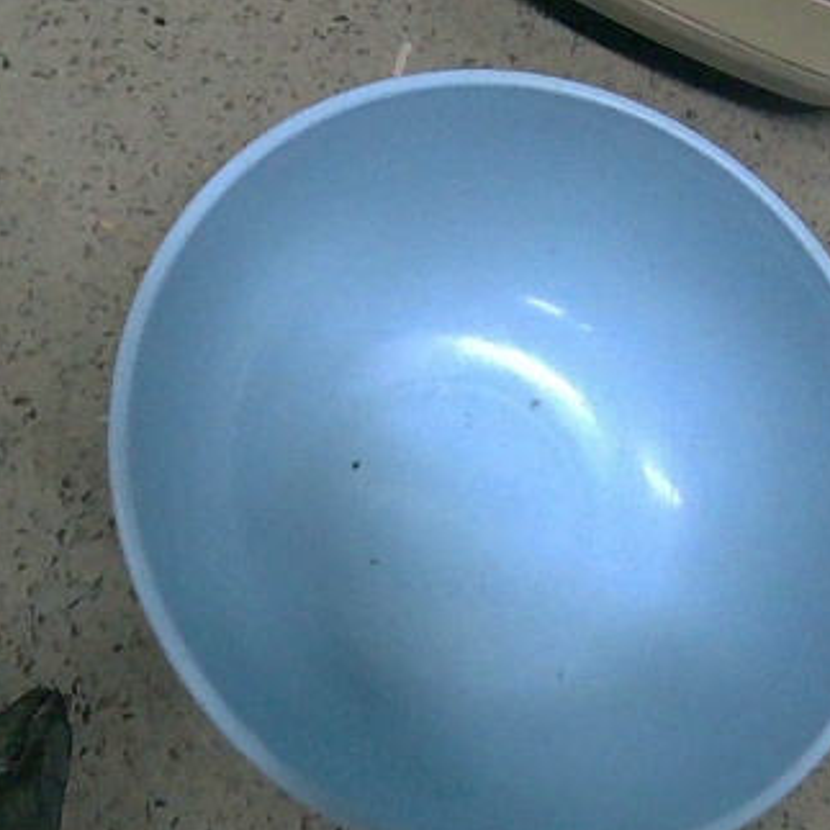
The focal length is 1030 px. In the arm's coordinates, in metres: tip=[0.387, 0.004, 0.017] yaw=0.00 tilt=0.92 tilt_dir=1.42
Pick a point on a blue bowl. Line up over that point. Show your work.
Blue bowl: pixel (512, 463)
Where the gripper would land: (383, 800)
Offset right in the image ~ 0.036 m
Offset up in the image ~ 0.078 m
Image right, in the arm's axes = (cos(yaw), sin(yaw)) = (cos(0.00), sin(0.00)) = (1.000, 0.000)
Image up, in the arm's axes = (-sin(yaw), cos(yaw)) = (0.000, 1.000)
Move = offset right * image right + offset up * image up = 0.036 * (1.000, 0.000) + 0.078 * (0.000, 1.000) = (0.036, 0.078) m
Target = tip + move = (0.387, 0.004) + (0.036, 0.078) = (0.423, 0.082) m
Distance to move = sqrt(0.036**2 + 0.078**2) = 0.086 m
Lined up to begin with (within 0.02 m)? 0.086 >= 0.02, so no
